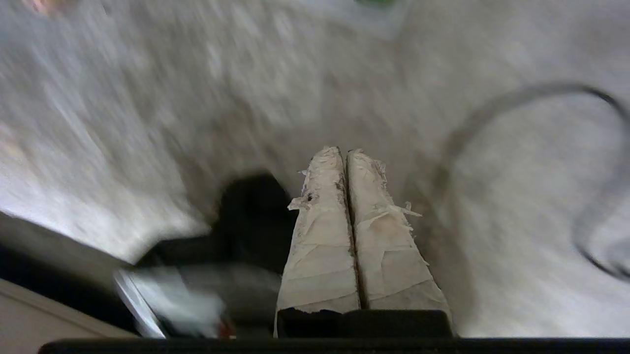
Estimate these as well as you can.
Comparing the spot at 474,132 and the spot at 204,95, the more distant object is the spot at 204,95.
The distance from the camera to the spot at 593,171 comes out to 0.44 m.
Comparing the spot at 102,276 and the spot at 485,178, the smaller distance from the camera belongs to the spot at 485,178.
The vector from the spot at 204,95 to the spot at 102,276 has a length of 0.83 m.
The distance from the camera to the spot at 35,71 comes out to 0.60 m.
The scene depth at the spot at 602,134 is 0.41 m.
